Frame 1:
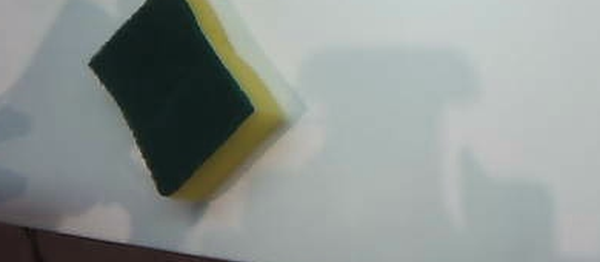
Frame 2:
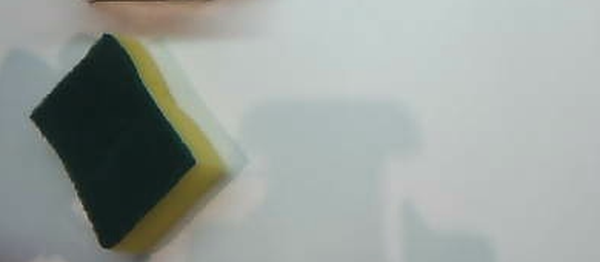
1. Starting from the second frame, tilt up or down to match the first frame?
Down.
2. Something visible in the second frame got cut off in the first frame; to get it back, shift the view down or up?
Up.
